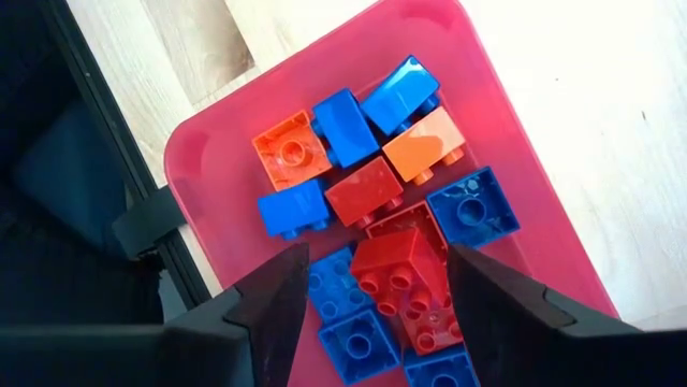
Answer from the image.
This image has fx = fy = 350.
to point at the red tray located at (218, 178) how must the gripper move in left right and up down
Answer in metres. Reply in plain English.
Answer:
Approximately 0.07 m left and 0.00 m up.
Please estimate the fingertips' distance from the blue block located at (468, 204). Answer in metres. Reply in plain English.
Answer:
The blue block located at (468, 204) is 0.07 m away.
Is the gripper currently to the right of the small orange block located at (290, 148), so that it must move left? (yes/no)
Answer:
yes
How far does the hand need to go straight ahead to be even with the red tray located at (218, 178)? Answer in metres. Reply in plain English.
Answer:
0.06 m from the fingertips.
Compute the distance from the fingertips to the red block located at (370, 189). Answer in metres. Reply in plain English.
Answer:
Distance is 0.05 m.
